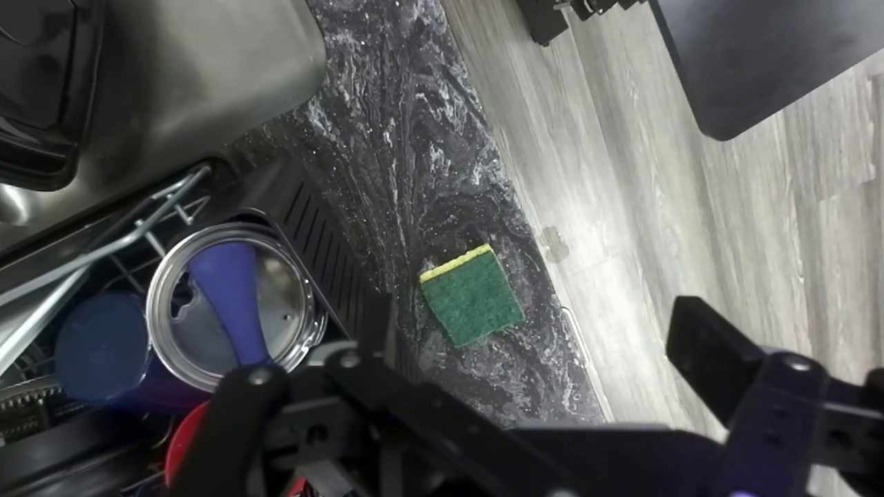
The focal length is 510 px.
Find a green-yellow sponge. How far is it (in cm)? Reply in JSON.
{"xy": [473, 297], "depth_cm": 45.8}
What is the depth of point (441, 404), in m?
0.09
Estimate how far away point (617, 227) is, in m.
1.46
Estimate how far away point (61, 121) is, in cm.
50.9
